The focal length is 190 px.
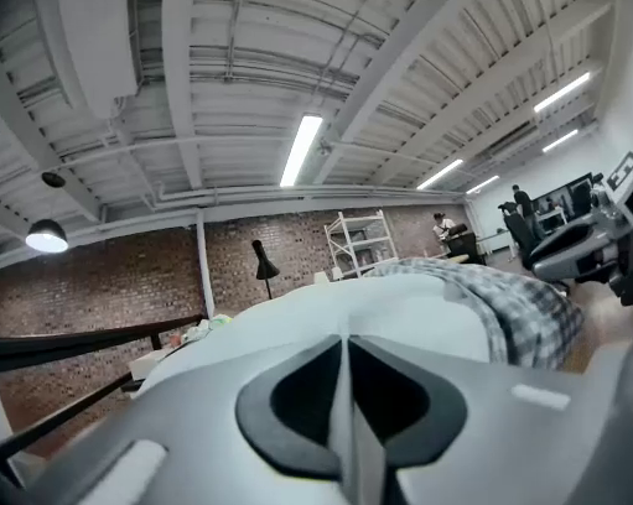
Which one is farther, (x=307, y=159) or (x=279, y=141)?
(x=307, y=159)

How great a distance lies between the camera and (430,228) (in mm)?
4463

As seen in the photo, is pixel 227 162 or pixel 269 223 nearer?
pixel 227 162

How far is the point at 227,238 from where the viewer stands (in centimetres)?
285.3

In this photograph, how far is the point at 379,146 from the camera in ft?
9.284

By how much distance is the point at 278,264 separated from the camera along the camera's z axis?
9.925 ft

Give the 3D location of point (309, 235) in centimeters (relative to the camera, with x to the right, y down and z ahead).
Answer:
(-13.5, -30.0, 334.3)

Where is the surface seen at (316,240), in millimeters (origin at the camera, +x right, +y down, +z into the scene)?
(-2, -213, 3367)

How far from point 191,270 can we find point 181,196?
3.515 feet

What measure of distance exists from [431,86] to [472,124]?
1.591m

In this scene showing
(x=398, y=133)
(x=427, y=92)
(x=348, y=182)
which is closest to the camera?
(x=427, y=92)

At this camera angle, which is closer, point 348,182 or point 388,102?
point 388,102

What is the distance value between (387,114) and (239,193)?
8.101 feet

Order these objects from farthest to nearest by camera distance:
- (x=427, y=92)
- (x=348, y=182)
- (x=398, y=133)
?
(x=348, y=182) > (x=398, y=133) > (x=427, y=92)

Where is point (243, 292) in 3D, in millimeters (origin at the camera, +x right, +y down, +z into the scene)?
(-1100, 606, 2735)

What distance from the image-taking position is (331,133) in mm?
2240

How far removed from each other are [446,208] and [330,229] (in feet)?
13.714

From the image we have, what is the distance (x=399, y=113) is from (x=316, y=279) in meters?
2.647

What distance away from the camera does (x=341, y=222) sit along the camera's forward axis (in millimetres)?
2923

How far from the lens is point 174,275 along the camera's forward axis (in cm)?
244.6

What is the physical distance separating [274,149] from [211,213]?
142.4 centimetres

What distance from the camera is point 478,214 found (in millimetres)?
4066

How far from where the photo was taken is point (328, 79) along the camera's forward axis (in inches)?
61.12
